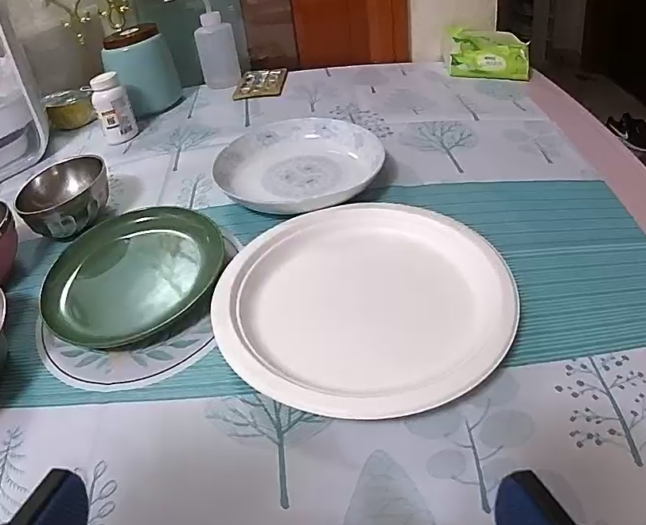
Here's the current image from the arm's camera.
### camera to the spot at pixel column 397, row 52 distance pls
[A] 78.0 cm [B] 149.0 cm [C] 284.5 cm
A

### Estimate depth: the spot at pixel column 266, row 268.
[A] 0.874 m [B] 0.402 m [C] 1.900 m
B

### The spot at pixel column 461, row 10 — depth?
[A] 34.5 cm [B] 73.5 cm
B

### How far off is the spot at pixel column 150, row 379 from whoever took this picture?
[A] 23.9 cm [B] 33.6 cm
B

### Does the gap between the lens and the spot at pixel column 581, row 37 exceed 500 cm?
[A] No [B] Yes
A

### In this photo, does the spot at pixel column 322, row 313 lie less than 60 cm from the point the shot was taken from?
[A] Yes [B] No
A

